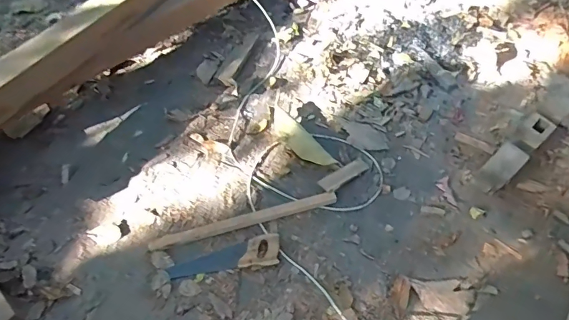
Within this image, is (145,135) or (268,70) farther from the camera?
(268,70)

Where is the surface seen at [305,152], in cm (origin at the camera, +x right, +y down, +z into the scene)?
(9.0, -3.4, 176.5)

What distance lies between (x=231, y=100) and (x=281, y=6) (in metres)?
0.736

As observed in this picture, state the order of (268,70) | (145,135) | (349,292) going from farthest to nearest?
(268,70) → (145,135) → (349,292)

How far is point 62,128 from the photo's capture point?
192.5cm

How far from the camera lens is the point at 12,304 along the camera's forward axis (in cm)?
137.6

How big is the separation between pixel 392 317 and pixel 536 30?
1890mm

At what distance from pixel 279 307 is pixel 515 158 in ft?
3.481

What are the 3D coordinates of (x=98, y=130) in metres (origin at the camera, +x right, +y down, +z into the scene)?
(-0.842, -0.131, 1.849)

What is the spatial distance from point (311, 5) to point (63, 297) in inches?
75.45

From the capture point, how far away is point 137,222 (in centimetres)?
157.1

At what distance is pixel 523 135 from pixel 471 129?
0.739ft

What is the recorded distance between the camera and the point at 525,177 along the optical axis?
1730 millimetres

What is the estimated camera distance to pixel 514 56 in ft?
6.982

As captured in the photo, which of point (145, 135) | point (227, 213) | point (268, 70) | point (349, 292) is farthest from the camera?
point (268, 70)

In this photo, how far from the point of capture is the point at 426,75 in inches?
80.37

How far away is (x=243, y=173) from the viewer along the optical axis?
1737mm

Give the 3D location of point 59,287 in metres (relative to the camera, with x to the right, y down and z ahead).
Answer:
(-0.785, 0.443, 1.427)

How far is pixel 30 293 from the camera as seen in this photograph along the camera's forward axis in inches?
55.58

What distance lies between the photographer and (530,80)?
6.600ft

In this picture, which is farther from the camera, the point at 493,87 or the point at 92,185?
the point at 493,87

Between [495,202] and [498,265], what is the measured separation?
0.280 metres
